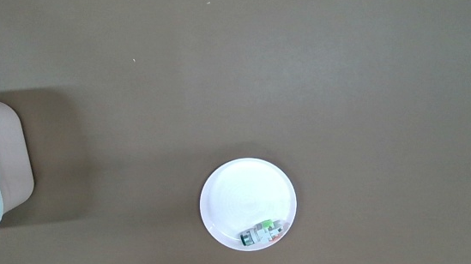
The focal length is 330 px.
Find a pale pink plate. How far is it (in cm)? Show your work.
Position in the image: (234, 187)
Edge pixels: (199, 204), (296, 204)
Size in the image = 296 - 199 = 97 px
Physical size ≈ 18.7 cm
Distance from the camera = focal length * physical size / size in the image = 330 * 18.7 / 97 = 63.6 cm
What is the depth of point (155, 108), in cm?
61.6
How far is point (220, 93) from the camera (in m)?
0.612
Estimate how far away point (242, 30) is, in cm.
59.2
